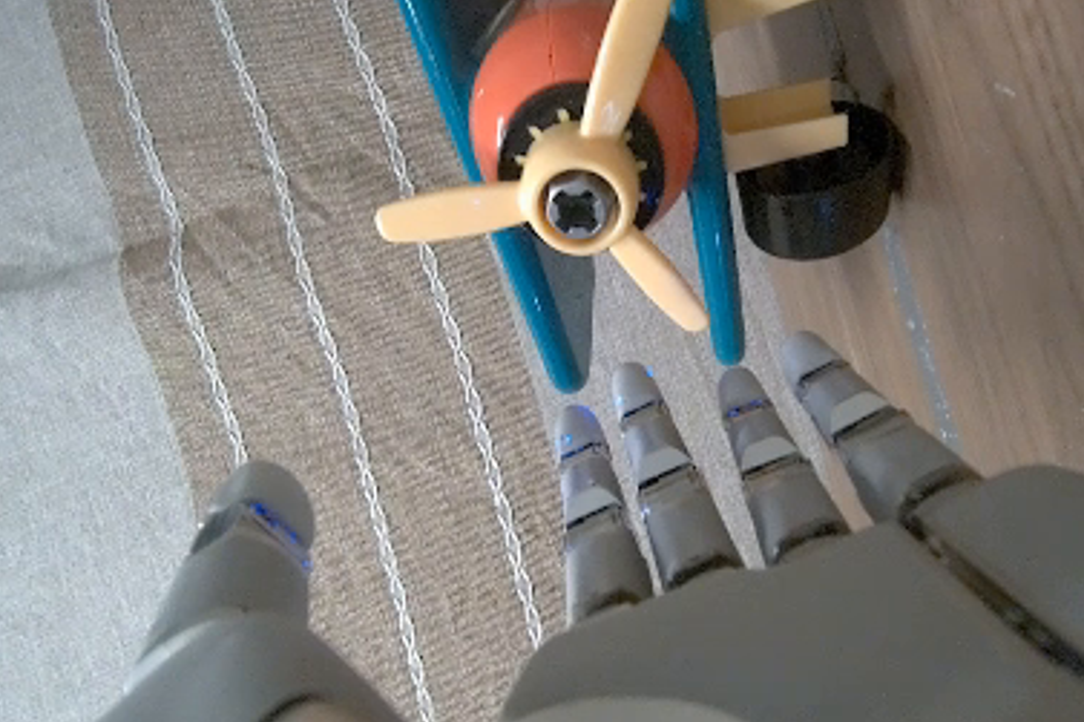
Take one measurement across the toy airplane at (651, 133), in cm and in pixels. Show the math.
Actual size: about 16.2 cm
Endpoints: (449, 133), (895, 133)
Size in the image = 895 - 449 = 446 px
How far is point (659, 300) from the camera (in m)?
0.224
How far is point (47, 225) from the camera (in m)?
0.591
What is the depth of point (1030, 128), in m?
0.166
